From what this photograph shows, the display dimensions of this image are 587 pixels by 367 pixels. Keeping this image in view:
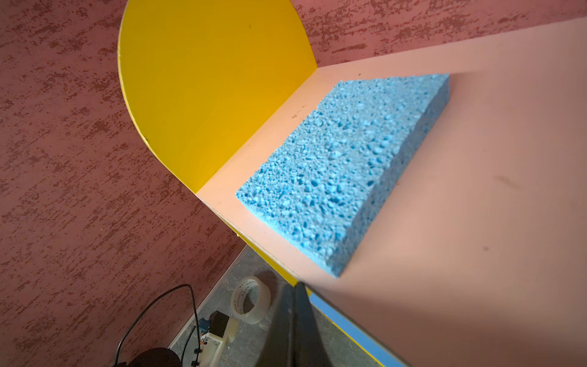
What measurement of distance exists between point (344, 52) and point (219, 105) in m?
0.274

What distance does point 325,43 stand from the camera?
1.206ft

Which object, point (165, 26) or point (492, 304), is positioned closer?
point (492, 304)

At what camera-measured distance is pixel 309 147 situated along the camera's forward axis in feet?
0.417

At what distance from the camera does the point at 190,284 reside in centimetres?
63.7

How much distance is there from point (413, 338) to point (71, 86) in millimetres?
601

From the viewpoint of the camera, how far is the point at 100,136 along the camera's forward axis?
436mm

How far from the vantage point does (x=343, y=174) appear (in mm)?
100

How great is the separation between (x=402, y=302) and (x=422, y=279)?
0.43 inches

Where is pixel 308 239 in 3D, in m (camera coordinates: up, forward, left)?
(-0.024, 0.086, -0.008)

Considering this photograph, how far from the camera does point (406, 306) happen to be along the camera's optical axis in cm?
7.1

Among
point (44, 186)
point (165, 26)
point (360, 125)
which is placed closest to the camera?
point (360, 125)

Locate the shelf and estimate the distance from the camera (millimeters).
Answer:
(476, 190), 84 millimeters

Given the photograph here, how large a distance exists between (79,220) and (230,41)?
51.0 cm

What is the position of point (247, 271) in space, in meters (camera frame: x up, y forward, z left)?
(-0.261, 0.618, 0.125)

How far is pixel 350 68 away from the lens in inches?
8.45

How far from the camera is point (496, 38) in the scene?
0.457 ft

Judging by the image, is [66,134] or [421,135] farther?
[66,134]
